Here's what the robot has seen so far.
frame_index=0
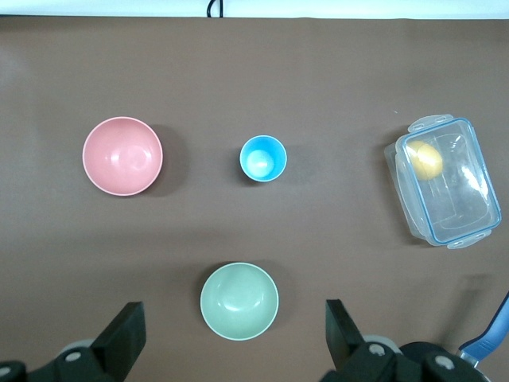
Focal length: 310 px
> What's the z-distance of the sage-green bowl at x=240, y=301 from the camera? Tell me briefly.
22.5 inches, roughly.
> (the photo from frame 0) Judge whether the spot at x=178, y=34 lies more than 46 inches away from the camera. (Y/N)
N
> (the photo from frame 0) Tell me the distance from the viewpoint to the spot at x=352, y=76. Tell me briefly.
Around 23.4 inches.
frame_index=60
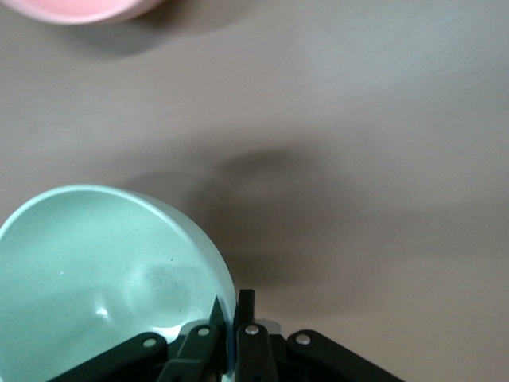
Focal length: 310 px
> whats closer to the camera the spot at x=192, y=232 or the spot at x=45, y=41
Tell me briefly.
Should be the spot at x=192, y=232.
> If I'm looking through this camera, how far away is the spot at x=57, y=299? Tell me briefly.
Close to 6.3 inches.
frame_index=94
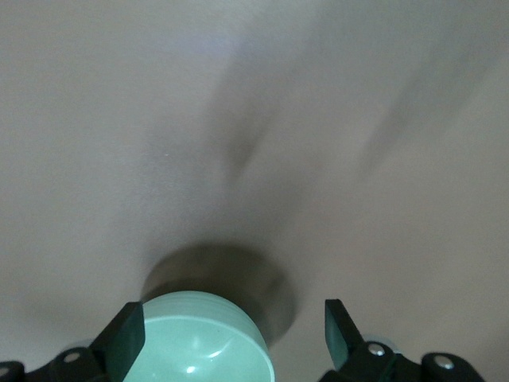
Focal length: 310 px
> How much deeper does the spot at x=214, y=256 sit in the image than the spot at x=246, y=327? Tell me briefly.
Something like 1.7 inches.
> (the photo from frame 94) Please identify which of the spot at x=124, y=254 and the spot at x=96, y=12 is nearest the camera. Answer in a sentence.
The spot at x=96, y=12 is closer.
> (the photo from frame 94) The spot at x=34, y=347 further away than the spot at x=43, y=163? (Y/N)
Y
